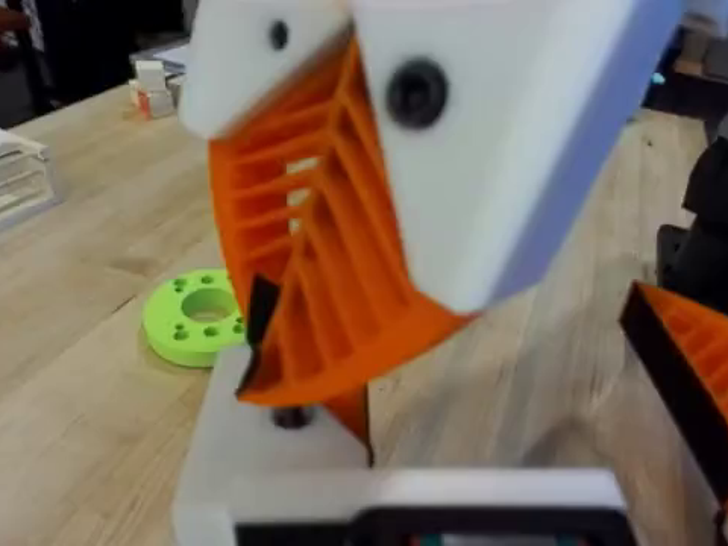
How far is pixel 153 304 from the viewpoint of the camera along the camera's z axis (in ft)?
1.264

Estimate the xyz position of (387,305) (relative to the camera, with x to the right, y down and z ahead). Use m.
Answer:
(0.005, 0.007, 0.114)

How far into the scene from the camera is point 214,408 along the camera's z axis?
11.9 cm

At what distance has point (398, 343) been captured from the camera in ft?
0.375

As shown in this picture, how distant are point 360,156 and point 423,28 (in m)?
0.030

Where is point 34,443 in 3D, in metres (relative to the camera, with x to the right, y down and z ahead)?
(-0.187, 0.097, 0.314)

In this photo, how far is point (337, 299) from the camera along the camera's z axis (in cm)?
12.2

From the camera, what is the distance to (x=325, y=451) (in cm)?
10.1

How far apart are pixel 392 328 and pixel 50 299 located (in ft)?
1.244

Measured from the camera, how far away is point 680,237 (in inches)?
20.89

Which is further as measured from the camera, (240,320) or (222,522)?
(240,320)

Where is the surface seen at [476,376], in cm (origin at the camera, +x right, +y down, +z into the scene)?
(7.8, 7.2, 38.2)

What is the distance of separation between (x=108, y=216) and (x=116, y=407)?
0.745 feet

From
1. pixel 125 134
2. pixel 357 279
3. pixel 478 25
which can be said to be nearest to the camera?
pixel 478 25

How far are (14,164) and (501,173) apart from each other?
20.64 inches

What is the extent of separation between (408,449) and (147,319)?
0.633ft

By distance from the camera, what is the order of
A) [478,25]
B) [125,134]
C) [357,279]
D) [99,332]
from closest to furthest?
[478,25]
[357,279]
[99,332]
[125,134]

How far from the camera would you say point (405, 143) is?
10.0 cm

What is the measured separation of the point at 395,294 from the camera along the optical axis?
11.4cm

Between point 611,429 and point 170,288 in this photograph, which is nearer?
point 611,429

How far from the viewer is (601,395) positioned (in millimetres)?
378

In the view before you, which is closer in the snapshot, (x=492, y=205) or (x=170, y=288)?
(x=492, y=205)

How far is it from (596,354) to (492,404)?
103 millimetres
